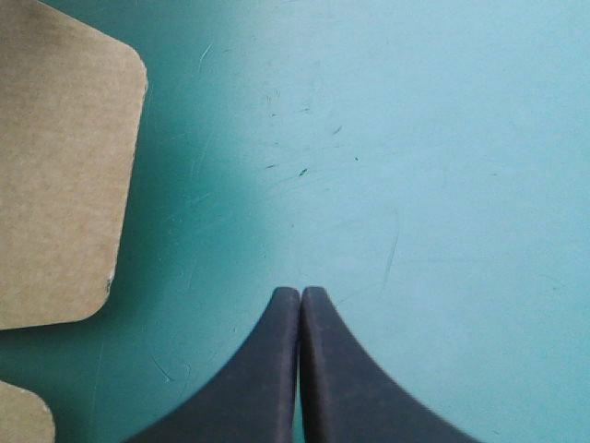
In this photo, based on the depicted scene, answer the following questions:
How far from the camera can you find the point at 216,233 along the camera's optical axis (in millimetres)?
240

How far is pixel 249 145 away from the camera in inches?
10.15

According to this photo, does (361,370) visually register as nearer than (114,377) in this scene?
Yes

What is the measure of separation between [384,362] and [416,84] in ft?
0.507

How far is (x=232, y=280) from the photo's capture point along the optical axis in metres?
0.229

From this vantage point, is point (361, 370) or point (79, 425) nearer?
point (361, 370)

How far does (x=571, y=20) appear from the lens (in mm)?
274

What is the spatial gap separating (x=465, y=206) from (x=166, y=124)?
17.2 cm

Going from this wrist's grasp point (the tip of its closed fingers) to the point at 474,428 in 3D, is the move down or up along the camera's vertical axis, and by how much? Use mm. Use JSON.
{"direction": "down", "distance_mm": 66}

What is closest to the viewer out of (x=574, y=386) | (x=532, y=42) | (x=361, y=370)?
(x=361, y=370)

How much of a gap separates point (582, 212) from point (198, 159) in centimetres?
20.2

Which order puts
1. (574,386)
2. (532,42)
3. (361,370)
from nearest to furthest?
(361,370)
(574,386)
(532,42)

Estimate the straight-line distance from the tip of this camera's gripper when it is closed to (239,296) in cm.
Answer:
10.8

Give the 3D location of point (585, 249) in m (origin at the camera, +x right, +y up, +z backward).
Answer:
(0.141, -0.024, -0.222)

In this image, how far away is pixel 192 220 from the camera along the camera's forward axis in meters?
0.243

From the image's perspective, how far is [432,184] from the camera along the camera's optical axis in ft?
0.790

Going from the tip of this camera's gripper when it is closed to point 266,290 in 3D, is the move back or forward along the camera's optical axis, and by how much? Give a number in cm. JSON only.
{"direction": "forward", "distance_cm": 10.4}

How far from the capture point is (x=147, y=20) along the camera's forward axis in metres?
0.300

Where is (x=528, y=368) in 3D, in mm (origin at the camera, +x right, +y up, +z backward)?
(104, -75, -204)

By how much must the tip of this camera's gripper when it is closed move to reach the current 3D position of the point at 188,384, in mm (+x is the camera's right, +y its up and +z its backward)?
(-50, -53, -90)

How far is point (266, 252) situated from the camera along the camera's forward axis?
0.233 meters

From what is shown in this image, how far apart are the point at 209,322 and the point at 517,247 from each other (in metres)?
0.155

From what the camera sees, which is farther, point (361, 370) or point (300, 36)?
point (300, 36)

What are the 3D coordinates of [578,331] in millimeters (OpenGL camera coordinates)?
(129, -60, -209)

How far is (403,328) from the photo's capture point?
214mm

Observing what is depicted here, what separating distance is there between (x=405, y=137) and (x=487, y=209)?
0.188 feet

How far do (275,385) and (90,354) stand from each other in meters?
0.179
